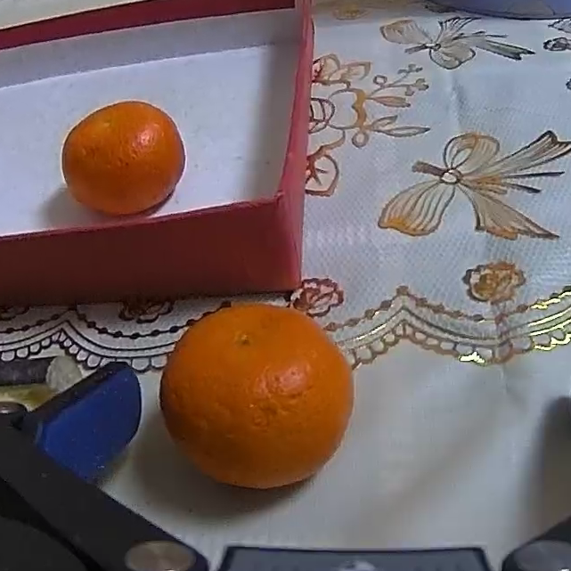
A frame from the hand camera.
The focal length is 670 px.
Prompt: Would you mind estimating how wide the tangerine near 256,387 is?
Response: 1.6 inches

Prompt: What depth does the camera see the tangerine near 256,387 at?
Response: 5.1 inches

